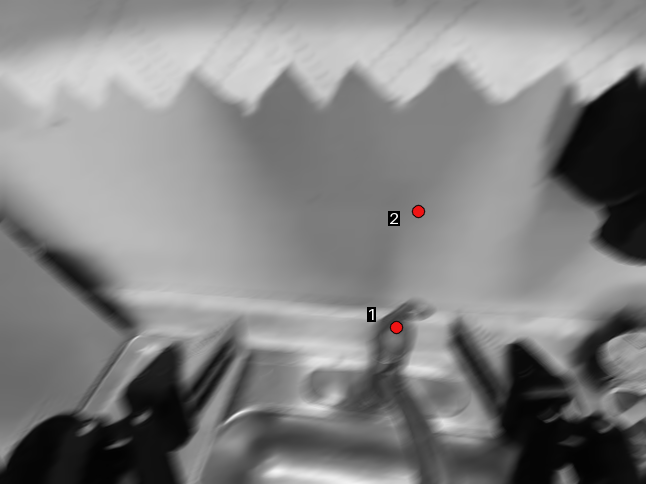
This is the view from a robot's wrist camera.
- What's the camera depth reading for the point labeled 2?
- 308 millimetres.
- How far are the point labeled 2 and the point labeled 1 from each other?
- 137 millimetres.
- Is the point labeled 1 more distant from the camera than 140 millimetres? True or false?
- True.
